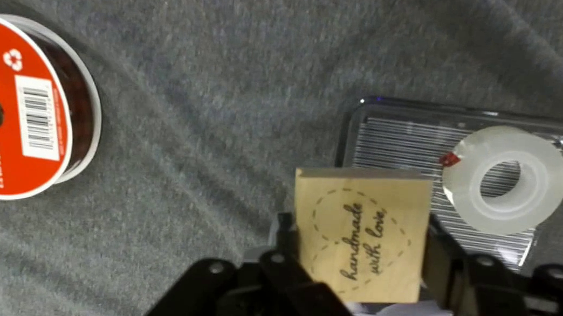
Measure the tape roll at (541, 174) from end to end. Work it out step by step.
Real size: about 6.4 cm
Opposite edges: (465, 137), (545, 219)
Size in pixels = sqrt((545 - 465)^2 + (219 - 137)^2) = 115 px
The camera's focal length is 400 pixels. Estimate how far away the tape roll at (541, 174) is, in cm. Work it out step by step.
Depth = focal length * real size / size in pixels = 400 * 6.4 / 115 = 22.3 cm
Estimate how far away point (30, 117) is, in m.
0.21
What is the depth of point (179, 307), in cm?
9.8
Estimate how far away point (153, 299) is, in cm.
27.7
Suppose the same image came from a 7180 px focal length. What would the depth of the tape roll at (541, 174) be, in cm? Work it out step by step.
Depth = focal length * real size / size in pixels = 7180 * 6.4 / 115 = 399.6 cm
